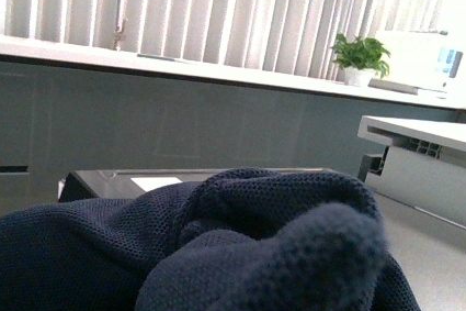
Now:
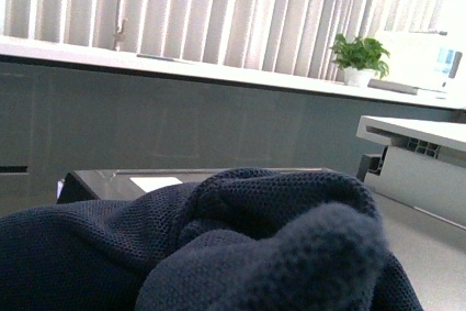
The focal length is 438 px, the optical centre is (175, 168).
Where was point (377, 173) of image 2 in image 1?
[378, 173]
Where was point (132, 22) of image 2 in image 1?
[132, 22]
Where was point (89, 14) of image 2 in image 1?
[89, 14]
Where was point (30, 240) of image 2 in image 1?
[27, 238]
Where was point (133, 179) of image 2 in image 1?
[133, 179]
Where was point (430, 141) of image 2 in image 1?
[431, 141]
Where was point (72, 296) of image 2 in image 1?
[70, 296]
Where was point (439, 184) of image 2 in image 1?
[440, 184]
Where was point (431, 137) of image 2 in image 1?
[432, 137]
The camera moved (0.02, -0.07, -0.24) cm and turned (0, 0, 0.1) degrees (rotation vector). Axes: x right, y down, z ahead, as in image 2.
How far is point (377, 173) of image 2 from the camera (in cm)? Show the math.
In image 1: (378, 173)
Lens distortion: small
With the camera's turn undone = (378, 173) rotated by (0, 0, -0.1) degrees = (378, 173)
Shift in x = 378 − 377 = 1 px, too small to triangulate
Estimated depth ≈ 78.6 cm
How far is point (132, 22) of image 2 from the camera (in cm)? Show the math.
In image 1: (132, 22)
Lens distortion: small
With the camera's turn undone = (132, 22) rotated by (0, 0, -0.1) degrees = (132, 22)
Shift in x = 132 − 132 = 0 px, too small to triangulate
Estimated depth ≈ 202.7 cm
